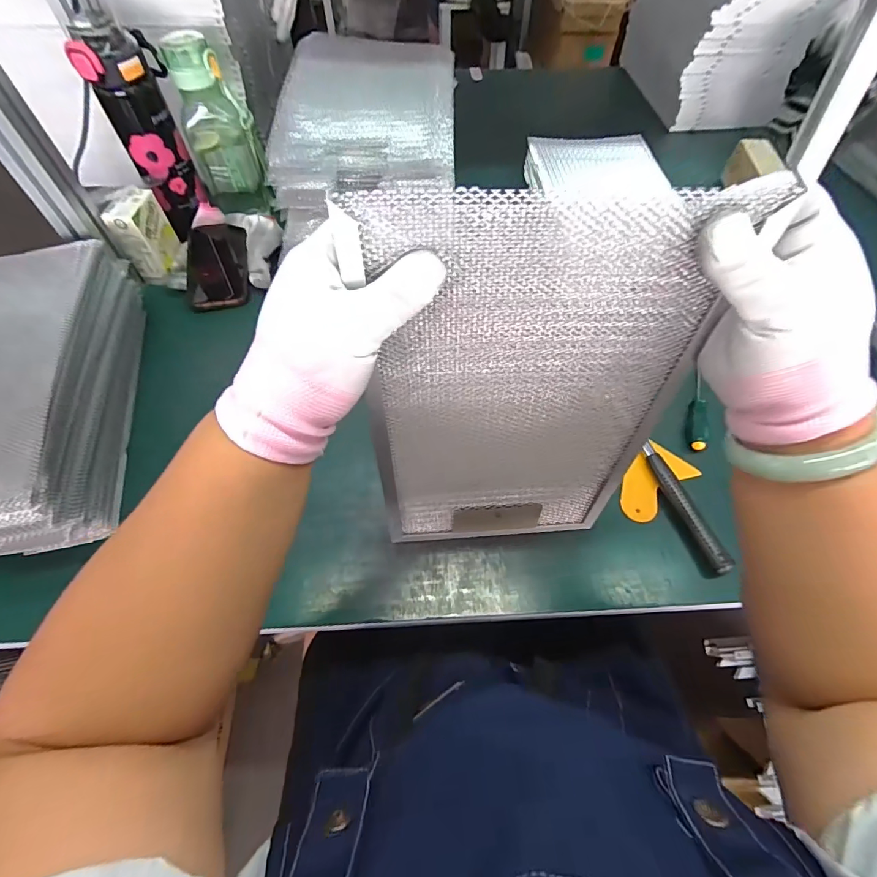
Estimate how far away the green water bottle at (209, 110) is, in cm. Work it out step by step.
Endpoints: (186, 30), (246, 211)
Physical size ≈ 27.3 cm
Size in pixels = sqrt((246 - 186)^2 + (211 - 30)^2) = 191 px
Focal length ≈ 440 px
Depth = focal length * physical size / size in pixels = 440 * 27.3 / 191 = 62.9 cm
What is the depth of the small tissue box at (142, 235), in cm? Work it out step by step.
Endpoints: (114, 192), (166, 283)
Physical size ≈ 14.6 cm
Size in pixels = sqrt((166 - 114)^2 + (283 - 192)^2) = 105 px
Depth = focal length * physical size / size in pixels = 440 * 14.6 / 105 = 61.2 cm
